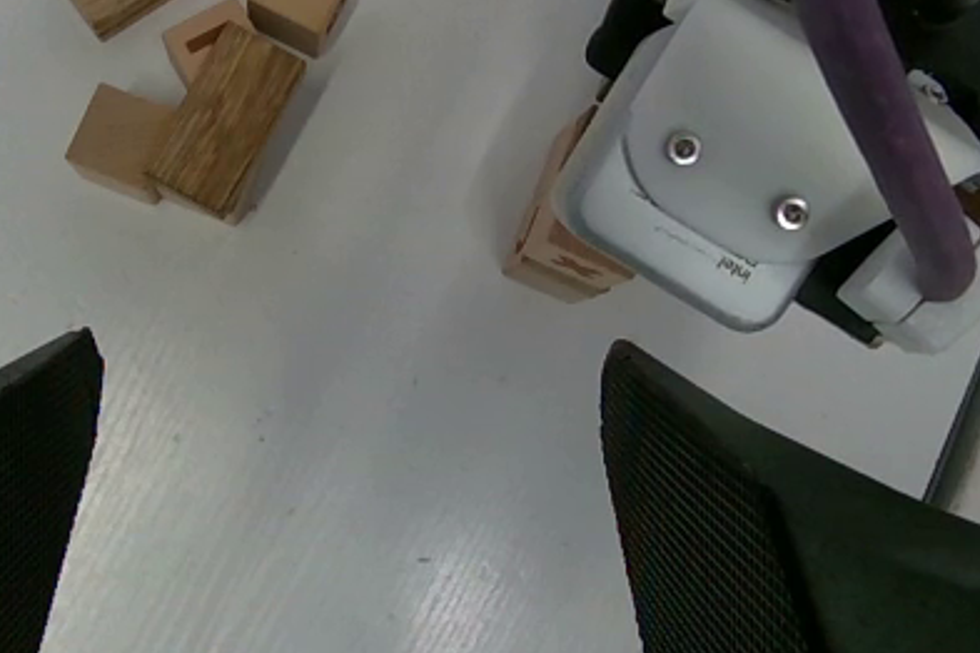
<question>If a cursor moved straight across the picture from left to right, would it pass the white housing seen at (711, 198) before the loose wood blocks seen at (193, 58)?</question>
<answer>no</answer>
<question>Turn the image upside down: which of the white housing seen at (711, 198) or the loose wood blocks seen at (193, 58) would now appear higher?</question>
<answer>the white housing</answer>
<question>In a depth map from this camera where larger values mean farther, would the loose wood blocks seen at (193, 58) have a smaller value than the white housing seen at (711, 198)?</question>
<answer>no</answer>
<question>If this photo were rotated 180 degrees, would the white housing seen at (711, 198) end up left of centre?</question>
<answer>yes</answer>
<question>From the wrist camera's view, which side of the loose wood blocks seen at (193, 58) faces away from the gripper: left or right?</question>
<answer>left</answer>
